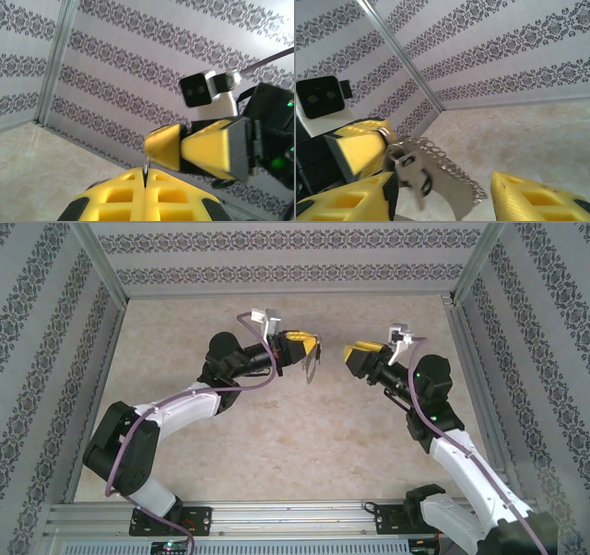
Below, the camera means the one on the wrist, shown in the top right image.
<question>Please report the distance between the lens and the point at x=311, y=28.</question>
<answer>26.5 in.</answer>
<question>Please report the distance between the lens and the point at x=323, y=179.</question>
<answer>7.2 in.</answer>
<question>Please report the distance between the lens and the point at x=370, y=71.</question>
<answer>31.6 in.</answer>
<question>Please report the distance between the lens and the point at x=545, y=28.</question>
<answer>17.8 in.</answer>
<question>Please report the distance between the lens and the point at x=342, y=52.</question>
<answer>29.0 in.</answer>
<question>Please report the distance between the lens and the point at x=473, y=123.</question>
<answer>27.7 in.</answer>
